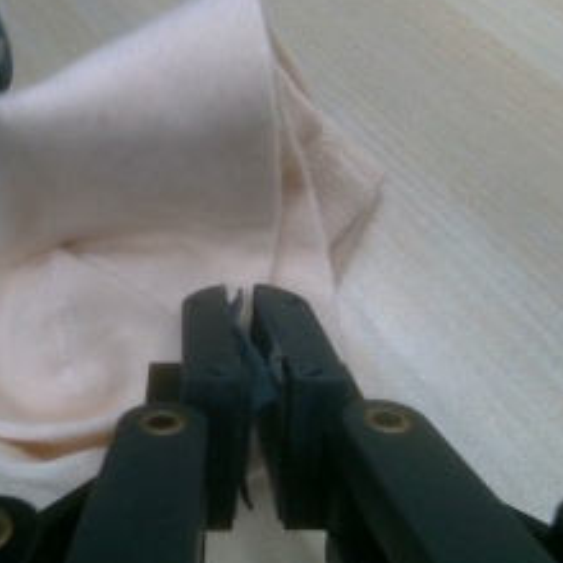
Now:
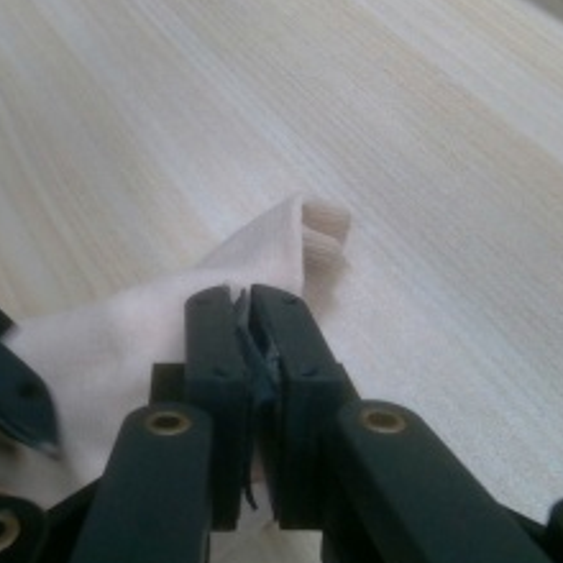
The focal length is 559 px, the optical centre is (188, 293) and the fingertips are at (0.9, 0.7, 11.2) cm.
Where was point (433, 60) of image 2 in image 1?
[455, 5]
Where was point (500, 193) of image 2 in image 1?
[532, 141]
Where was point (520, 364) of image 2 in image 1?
[562, 318]
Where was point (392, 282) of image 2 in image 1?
[422, 235]
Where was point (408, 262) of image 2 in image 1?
[437, 214]
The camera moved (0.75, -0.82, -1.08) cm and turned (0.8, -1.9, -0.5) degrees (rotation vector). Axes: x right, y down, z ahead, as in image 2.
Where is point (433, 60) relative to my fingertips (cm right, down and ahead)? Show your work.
In image 1: (455, 5)
Lens distortion: small
Without the rotation = (455, 5) rotated by (-0.8, 1.9, 0.5) degrees = (479, 13)
Parallax in y = 13 - 60 = -47 px
Pixels from centre = 13 - 293 = -280 px
Depth = (focal length * move down - pixels from centre * move ahead) / parallax = (559 * (-0.82) - (-280) * (-1.08)) / (-47) = (-458.38 - 302.4) / (-47) = -760.78 / (-47) = 16.2 cm
Right of the camera ≈ 7.2 cm
Down from the camera ≈ -6.9 cm
From the fingertips = (right, down, depth) - fingertips = (7.2, -6.9, 16.2) - (0.9, 0.7, 11.2) = (6.3, -7.6, 5.0) cm
Between the fingers? no
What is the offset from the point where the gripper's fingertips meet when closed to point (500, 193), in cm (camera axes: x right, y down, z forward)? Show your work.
In image 1: (532, 141)
Lens distortion: small
Without the rotation = (532, 141) rotated by (-0.8, 1.9, 0.5) degrees = (558, 149)
Parallax in x = 558 - 500 = 58 px
Pixels from centre = 558 - 188 = 370 px
Depth = (focal length * move right - pixels from centre * move ahead) / parallax = (559 * 0.75 - 370 * (-1.08)) / 58 = (419.25 - (-399.6)) / 58 = 818.85 / 58 = 14.1 cm
Right of the camera = (x - centre x) * depth / focal length = (500 - 188) * 14.1 / 559 = 7.9 cm
Down from the camera = (y - centre y) * depth / focal length = (193 - 293) * 14.1 / 559 = -2.5 cm
From the fingertips = (right, down, depth) - fingertips = (7.9, -2.5, 14.1) - (0.9, 0.7, 11.2) = (7.0, -3.2, 2.9) cm
Between the fingers? no
